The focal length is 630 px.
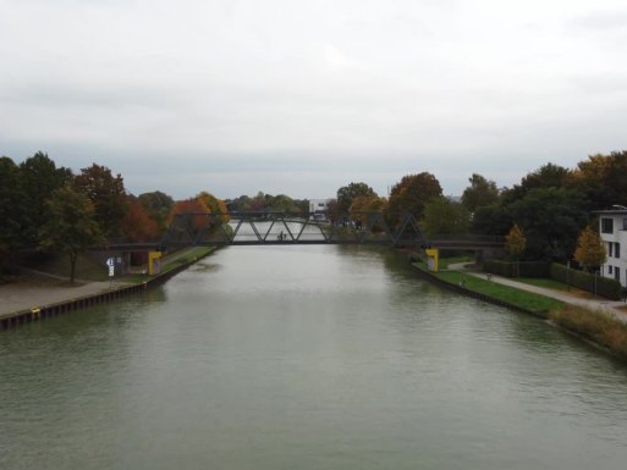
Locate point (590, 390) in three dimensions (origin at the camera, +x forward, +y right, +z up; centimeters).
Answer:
(2283, 1033, -578)

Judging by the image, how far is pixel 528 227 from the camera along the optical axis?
5428 cm

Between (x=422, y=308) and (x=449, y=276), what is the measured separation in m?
15.4

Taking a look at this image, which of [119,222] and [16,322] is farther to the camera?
[119,222]

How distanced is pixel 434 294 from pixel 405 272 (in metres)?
18.5

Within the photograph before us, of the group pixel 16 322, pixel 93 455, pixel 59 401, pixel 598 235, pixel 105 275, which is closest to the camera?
pixel 93 455

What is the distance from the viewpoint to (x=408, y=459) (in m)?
17.3

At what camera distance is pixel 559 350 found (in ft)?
94.7

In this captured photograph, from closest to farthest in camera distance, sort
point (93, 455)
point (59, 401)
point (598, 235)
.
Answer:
point (93, 455) < point (59, 401) < point (598, 235)

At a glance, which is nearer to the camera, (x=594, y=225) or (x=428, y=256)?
(x=594, y=225)

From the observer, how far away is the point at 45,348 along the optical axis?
31.3 m

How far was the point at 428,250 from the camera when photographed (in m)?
62.7

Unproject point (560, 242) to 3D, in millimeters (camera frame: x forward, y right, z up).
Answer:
(52126, 20926, -623)

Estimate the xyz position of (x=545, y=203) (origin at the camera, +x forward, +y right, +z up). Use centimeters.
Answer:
(5296, 1997, 273)

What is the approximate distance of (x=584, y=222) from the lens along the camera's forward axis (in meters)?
51.4

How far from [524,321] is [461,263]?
34.1m

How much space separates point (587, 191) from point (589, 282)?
16.7 m

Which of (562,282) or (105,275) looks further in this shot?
(105,275)

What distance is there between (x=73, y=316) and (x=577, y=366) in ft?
98.7

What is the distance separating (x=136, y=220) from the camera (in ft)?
220

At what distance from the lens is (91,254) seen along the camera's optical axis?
196 ft

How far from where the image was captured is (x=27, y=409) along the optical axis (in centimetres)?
2188

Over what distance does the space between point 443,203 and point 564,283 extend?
28.2 meters
